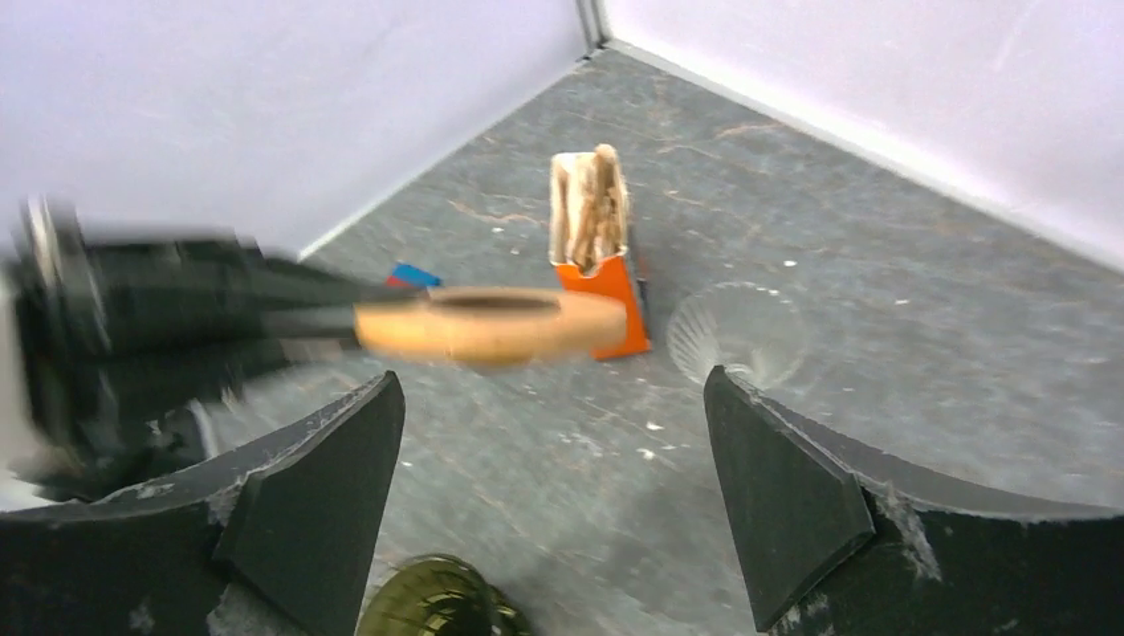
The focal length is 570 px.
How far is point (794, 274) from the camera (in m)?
0.52
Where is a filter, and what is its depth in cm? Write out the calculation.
Position in the image: (736, 327)
Endpoints: (668, 328), (806, 340)
Span in the image = sqrt((806 - 668)^2 + (340 - 328)^2) = 139 px
Physical span ≈ 11.7 cm
Depth = focal length * physical span / span in the image = 570 * 11.7 / 139 = 48.0 cm
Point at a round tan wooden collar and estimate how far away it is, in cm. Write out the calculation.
Position in the image: (477, 325)
Endpoints: (355, 326), (624, 326)
Span in the image = 624 - 355 = 269 px
Physical span ≈ 10.8 cm
Depth = focal length * physical span / span in the image = 570 * 10.8 / 269 = 22.9 cm
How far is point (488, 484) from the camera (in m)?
0.49
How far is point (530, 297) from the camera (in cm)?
25.5
